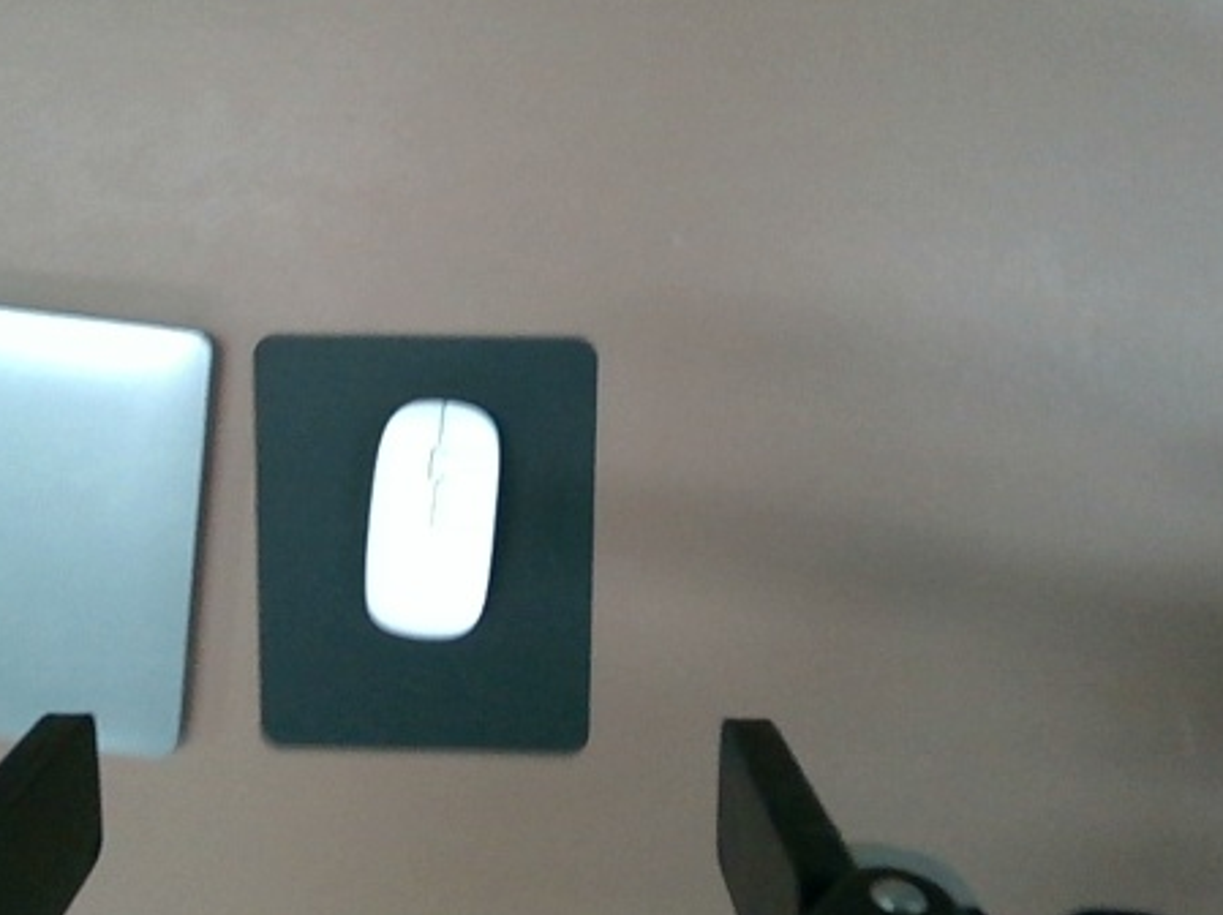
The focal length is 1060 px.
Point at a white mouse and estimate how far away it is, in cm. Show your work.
Pixel: (439, 464)
Edge pixels: (421, 639), (443, 400)
Apparent span = √((443 - 421)² + (639 - 400)²) = 240 px
Physical span ≈ 11.6 cm
Distance from the camera = focal length · physical span / apparent span = 1060 · 11.6 / 240 = 51.2 cm
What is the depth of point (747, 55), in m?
0.487
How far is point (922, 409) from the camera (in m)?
0.504
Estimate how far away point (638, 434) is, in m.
0.508
